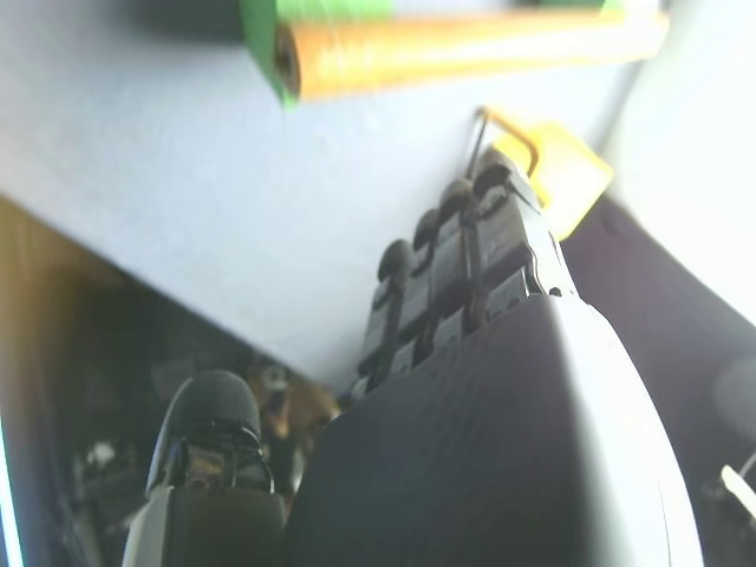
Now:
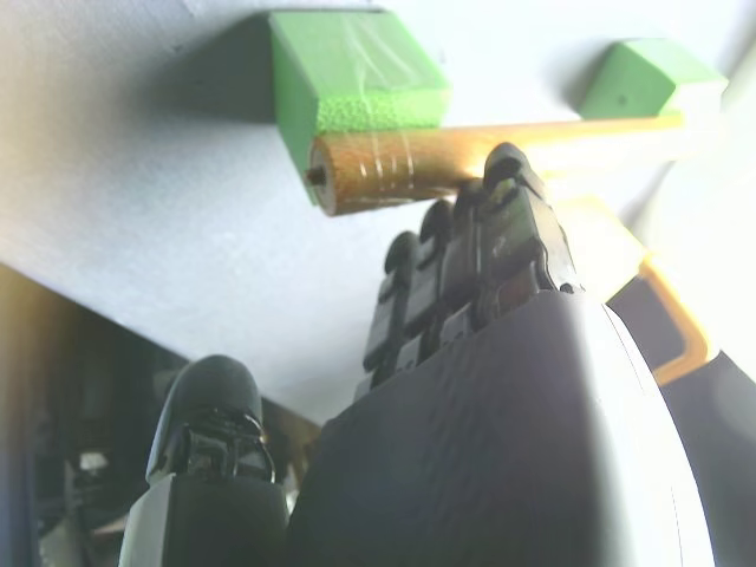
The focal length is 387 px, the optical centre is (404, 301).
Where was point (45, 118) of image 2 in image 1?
[38, 47]
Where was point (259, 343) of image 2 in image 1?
[253, 288]
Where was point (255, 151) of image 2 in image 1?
[228, 77]
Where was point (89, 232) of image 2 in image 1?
[84, 165]
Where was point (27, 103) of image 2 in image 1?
[21, 32]
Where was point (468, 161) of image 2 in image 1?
[417, 44]
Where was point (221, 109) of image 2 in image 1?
[193, 33]
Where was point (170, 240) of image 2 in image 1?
[159, 173]
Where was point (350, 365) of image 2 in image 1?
[343, 315]
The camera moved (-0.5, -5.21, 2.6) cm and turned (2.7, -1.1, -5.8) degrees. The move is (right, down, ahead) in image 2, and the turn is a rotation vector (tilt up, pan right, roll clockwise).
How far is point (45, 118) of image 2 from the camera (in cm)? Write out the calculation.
Match in image 1: (38, 47)
Lens distortion: too large to triangulate
Estimated depth: about 16.3 cm
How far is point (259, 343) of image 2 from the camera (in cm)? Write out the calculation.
Match in image 1: (253, 288)
Lens distortion: small
Corrected for the turn = (253, 288) rotated by (-2.7, 1.1, 5.8) degrees = (263, 292)
Parallax in y = 292 - 343 = -51 px
Pixels from centre = 292 - 301 = -9 px
Depth = (focal length * move down - pixels from centre * move ahead) / parallax = (387 * (-5.21) - (-9) * 2.6) / (-51) = (-2016.27 - (-23.4)) / (-51) = -1992.87 / (-51) = 39.1 cm
